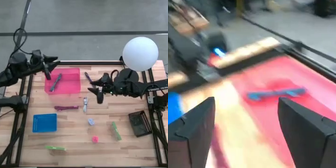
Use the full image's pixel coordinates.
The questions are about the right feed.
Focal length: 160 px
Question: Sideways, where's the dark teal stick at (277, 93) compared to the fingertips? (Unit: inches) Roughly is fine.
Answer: 4 inches to the right to line up with the dark teal stick at (277, 93).

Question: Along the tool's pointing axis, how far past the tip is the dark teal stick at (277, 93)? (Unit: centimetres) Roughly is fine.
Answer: Roughly 32 centimetres ahead of the tips.

